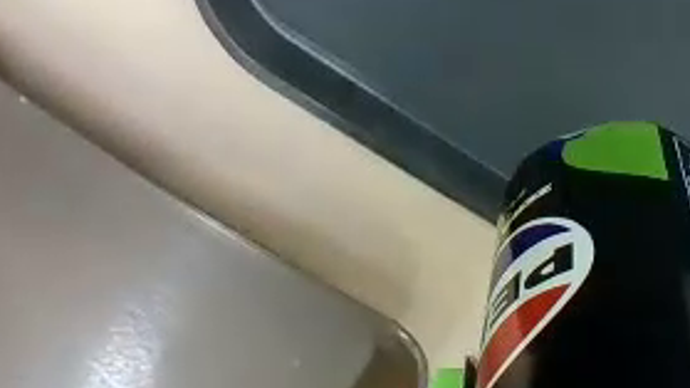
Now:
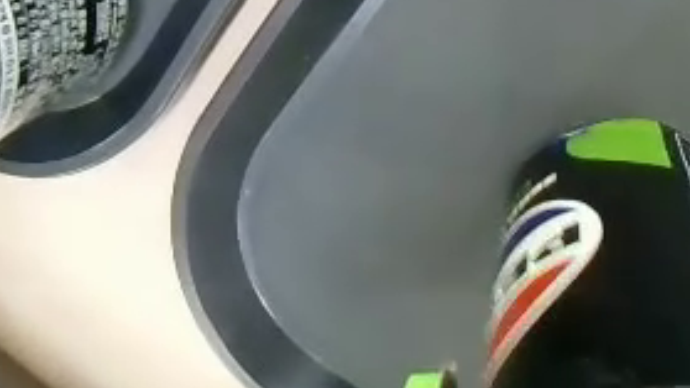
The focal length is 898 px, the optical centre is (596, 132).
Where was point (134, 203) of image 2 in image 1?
out of view
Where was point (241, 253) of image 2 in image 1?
out of view
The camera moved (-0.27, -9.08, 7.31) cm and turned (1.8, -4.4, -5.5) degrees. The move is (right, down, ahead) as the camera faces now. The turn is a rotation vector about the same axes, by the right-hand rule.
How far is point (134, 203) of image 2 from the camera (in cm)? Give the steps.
Same point in image 1: out of view, so can't triangulate
Estimated depth ≈ 21.5 cm
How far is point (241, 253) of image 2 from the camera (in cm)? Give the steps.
Same point in image 1: out of view, so can't triangulate
Estimated depth ≈ 21.6 cm
